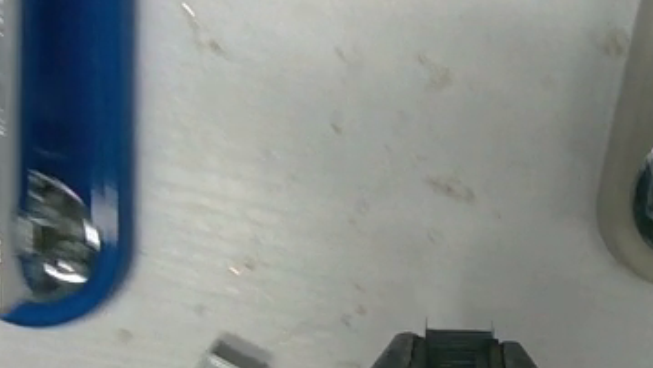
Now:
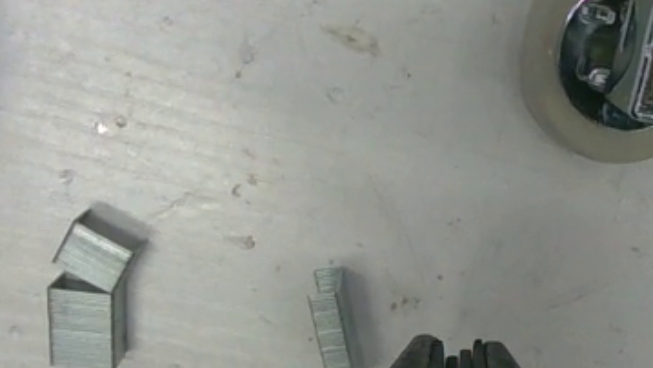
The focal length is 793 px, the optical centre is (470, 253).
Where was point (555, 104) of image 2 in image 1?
[628, 239]
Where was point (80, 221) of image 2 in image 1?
[213, 351]
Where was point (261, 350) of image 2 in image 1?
out of view
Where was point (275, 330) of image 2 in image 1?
out of view
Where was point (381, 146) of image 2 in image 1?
[474, 279]
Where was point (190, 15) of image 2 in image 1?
[312, 173]
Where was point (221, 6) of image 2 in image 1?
[339, 165]
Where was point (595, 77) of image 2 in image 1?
out of view
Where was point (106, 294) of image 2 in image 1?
out of view
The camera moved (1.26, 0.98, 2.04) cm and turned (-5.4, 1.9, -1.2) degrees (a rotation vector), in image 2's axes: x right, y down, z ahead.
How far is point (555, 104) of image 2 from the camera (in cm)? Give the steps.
Same point in image 1: (628, 239)
Lens distortion: small
Without the rotation = (628, 239) rotated by (5.4, -1.9, 1.2) degrees = (603, 167)
Parallax in y = 167 - 104 = 63 px
Pixels from centre = 167 - 253 = -86 px
Depth = (focal length * move down - pixels from centre * move ahead) / parallax = (793 * 0.98 - (-86) * 2.04) / 63 = (777.14 - (-175.44)) / 63 = 952.58 / 63 = 15.1 cm
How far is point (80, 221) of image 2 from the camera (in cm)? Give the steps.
Same point in image 1: (213, 351)
Lens distortion: small
Without the rotation = (213, 351) rotated by (5.4, -1.9, 1.2) degrees = (184, 271)
Parallax in x = 184 - 80 = 104 px
Pixels from centre = 184 - 470 = -286 px
Depth = (focal length * move right - pixels from centre * move ahead) / parallax = (793 * 1.26 - (-286) * 2.04) / 104 = (999.18 - (-583.44)) / 104 = 1582.62 / 104 = 15.2 cm
